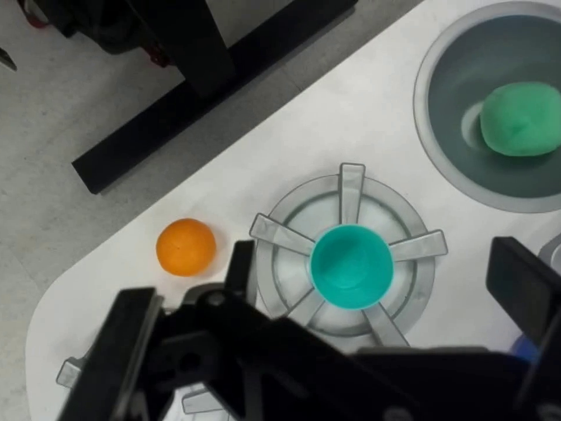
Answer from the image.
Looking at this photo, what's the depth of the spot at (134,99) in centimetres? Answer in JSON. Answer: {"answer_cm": 84.4}
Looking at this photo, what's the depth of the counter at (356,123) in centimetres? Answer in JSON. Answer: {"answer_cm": 33.1}
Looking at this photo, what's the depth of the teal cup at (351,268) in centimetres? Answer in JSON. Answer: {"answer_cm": 25.5}
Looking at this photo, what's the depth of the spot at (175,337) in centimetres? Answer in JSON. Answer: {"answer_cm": 11.2}
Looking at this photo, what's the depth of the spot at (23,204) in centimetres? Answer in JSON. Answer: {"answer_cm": 84.2}
